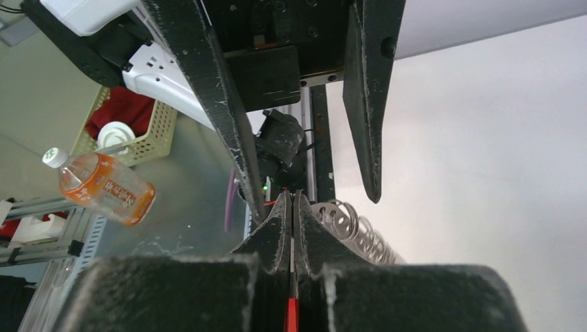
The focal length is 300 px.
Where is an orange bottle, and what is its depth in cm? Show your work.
Pixel: (100, 183)
Edges: (85, 206), (109, 156)
Apparent span = sqrt((109 - 85)**2 + (206 - 156)**2) = 55 px
True span ~ 9.4 cm
Depth = focal length * true span / apparent span = 300 * 9.4 / 55 = 51.3 cm
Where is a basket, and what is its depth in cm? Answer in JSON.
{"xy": [149, 146], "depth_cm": 65.4}
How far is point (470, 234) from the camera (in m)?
0.419
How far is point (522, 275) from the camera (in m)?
0.377
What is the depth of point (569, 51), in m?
0.526
